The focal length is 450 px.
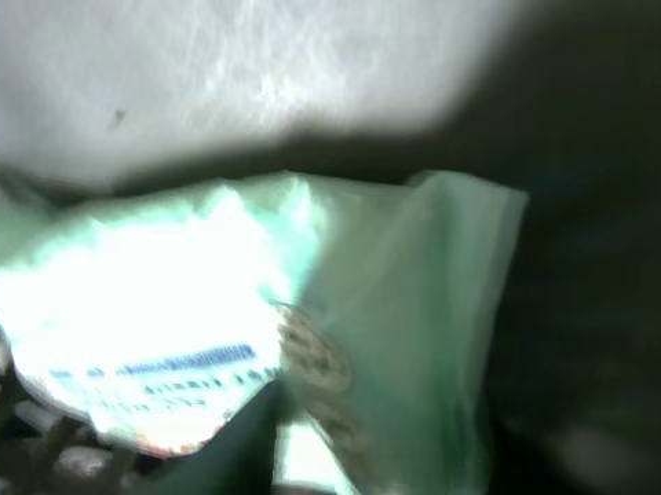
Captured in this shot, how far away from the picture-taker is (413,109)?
65 millimetres

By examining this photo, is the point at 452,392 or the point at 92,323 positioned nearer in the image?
the point at 452,392

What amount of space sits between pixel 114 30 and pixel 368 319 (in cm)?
6.1

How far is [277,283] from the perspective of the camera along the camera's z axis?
8.1 centimetres

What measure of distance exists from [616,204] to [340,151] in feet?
0.14

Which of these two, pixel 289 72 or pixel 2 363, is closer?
pixel 289 72

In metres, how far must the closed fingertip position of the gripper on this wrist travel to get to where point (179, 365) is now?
0.04

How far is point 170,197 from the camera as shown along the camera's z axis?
93 mm

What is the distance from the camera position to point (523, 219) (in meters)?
0.07

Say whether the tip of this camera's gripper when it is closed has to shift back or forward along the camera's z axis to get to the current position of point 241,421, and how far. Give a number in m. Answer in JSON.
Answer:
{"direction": "back", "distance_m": 0.020}

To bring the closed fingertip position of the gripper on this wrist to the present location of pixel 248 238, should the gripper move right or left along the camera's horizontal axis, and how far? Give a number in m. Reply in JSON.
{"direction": "left", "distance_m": 0.020}

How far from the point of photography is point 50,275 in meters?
0.10

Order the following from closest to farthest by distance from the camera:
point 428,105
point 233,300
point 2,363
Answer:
point 428,105 < point 233,300 < point 2,363

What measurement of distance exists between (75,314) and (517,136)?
10.3cm

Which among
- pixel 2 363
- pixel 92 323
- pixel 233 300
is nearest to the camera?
pixel 233 300

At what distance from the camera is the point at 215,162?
0.09 meters

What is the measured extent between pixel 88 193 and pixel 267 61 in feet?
0.21

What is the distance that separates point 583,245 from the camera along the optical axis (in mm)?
69

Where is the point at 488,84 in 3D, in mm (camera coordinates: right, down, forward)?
(21, -22, 59)

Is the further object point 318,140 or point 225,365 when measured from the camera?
point 225,365

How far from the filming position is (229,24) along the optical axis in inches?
2.56

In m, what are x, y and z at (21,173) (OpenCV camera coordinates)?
(-0.073, -0.018, 0.110)

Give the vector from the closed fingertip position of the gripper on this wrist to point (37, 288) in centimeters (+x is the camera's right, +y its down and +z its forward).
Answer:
(-7.3, -2.5, 1.2)

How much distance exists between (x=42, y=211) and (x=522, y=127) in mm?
111

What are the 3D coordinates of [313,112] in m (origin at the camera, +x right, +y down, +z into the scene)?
(-0.003, -0.021, 0.070)

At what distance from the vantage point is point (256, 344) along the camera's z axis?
0.09 m
